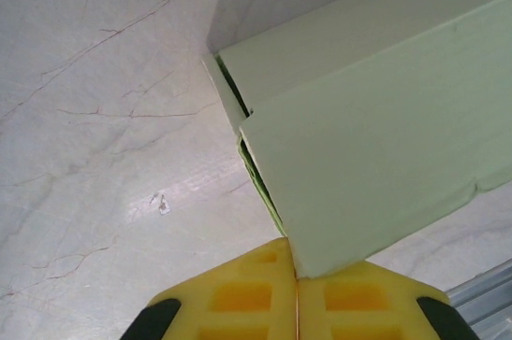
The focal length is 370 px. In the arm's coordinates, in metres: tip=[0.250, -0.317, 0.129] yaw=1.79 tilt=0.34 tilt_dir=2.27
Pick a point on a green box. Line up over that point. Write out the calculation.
Green box: pixel (421, 120)
Going straight down, the gripper lands at: (231, 130)
Error right in the image ≈ 0.030 m
Error up in the image ≈ 0.035 m
Image right, in the arm's axes = (cos(yaw), sin(yaw)) = (cos(1.79), sin(1.79)) = (-0.217, 0.976)
Image up, in the arm's axes = (-sin(yaw), cos(yaw)) = (-0.976, -0.217)
Move = error right * image right + error up * image up = 0.030 * (-0.217, 0.976) + 0.035 * (-0.976, -0.217) = (-0.041, 0.022) m
New position = tip + move = (0.250, -0.317) + (-0.041, 0.022) = (0.209, -0.295) m
Distance to move = sqrt((-0.041)^2 + 0.022^2) = 0.047 m
Lined up before moving (within 0.02 m)? 0.047 >= 0.02, so no
